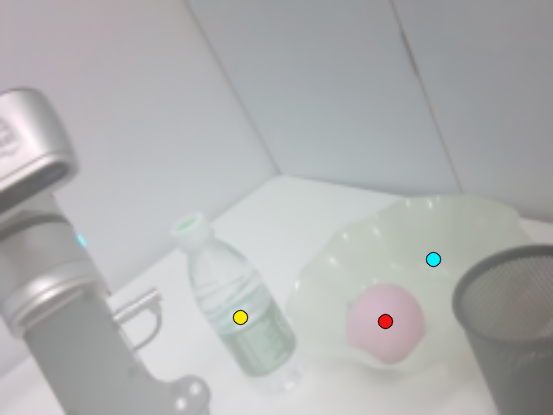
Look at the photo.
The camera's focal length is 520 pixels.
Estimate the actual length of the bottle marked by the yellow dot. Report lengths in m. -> approx. 0.182 m
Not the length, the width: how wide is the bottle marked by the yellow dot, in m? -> approx. 0.058 m
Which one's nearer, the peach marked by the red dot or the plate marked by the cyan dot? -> the peach
